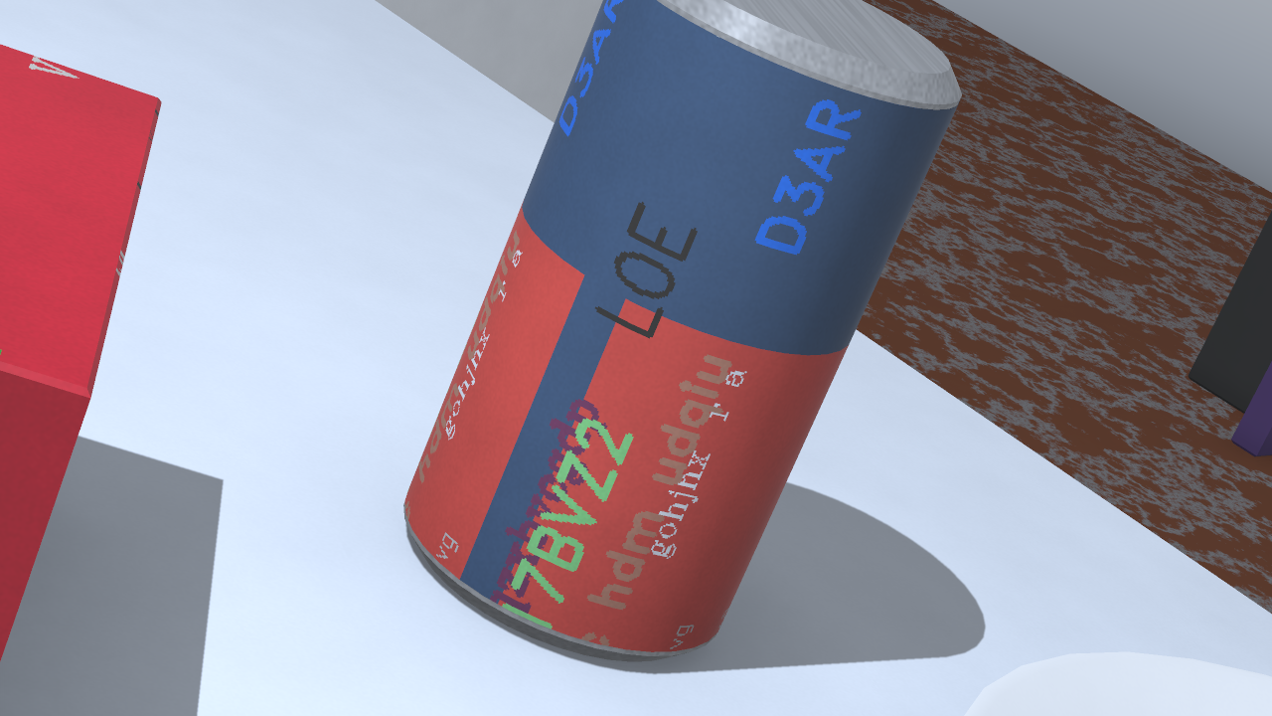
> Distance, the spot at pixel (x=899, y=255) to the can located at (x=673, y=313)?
318.2 centimetres
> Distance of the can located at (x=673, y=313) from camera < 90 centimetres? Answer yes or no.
yes
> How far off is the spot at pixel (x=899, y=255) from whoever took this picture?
359.2 centimetres
